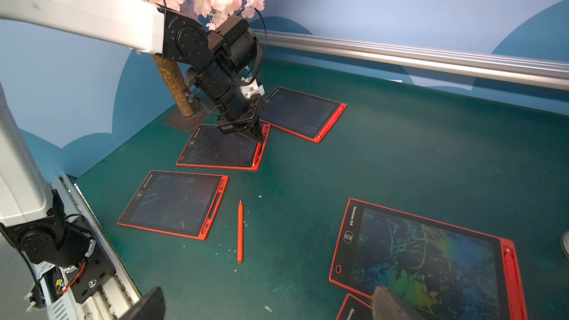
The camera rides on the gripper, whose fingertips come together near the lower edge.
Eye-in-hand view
To center on the stylus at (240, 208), the arm must translate left.
Looking down the gripper's axis, the fingertips are behind the stylus by 30.1 centimetres.
